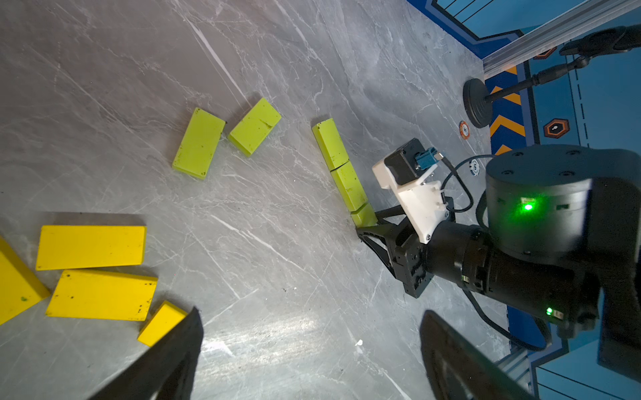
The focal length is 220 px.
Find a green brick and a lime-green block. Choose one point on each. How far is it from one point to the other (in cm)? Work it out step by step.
Green brick: pixel (326, 132), depth ~ 29.7 cm
Lime-green block: pixel (201, 138), depth ~ 21.9 cm
Difference in the image plane ~ 12.8 cm
Depth difference = 29.7 - 21.9 = 7.8 cm
Straight-line distance = sqrt(difference in the image plane**2 + depth difference**2) = sqrt(12.8**2 + 7.8**2) = 15.0 cm
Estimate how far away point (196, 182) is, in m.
0.225
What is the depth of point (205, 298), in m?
0.218
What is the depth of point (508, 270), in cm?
18.9
